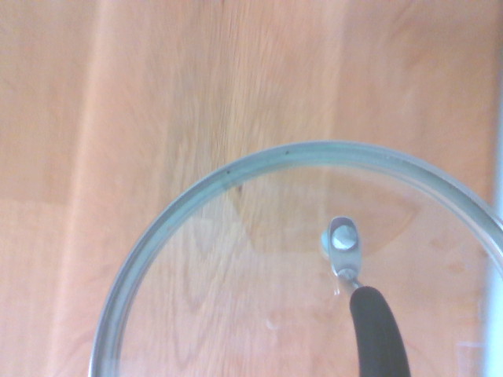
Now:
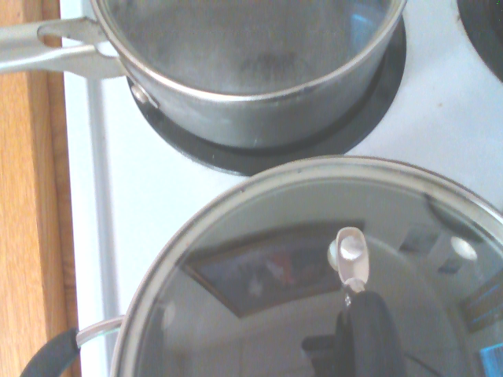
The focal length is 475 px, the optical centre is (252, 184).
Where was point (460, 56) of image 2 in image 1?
out of view
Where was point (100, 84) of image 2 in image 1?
out of view
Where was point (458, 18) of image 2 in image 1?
out of view
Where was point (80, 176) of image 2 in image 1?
out of view
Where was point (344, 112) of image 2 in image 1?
out of view
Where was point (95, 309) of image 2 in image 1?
out of view
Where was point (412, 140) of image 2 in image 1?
out of view
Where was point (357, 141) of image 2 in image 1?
out of view
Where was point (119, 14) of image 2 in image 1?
out of view
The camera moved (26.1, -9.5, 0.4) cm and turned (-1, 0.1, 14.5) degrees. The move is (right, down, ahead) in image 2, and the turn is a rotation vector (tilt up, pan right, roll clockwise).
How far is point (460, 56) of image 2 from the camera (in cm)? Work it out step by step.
Same point in image 1: out of view, so can't triangulate
Depth by eye ≈ 30.1 cm
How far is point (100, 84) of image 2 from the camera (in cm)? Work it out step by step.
Same point in image 1: out of view, so can't triangulate
Depth by eye ≈ 30.6 cm
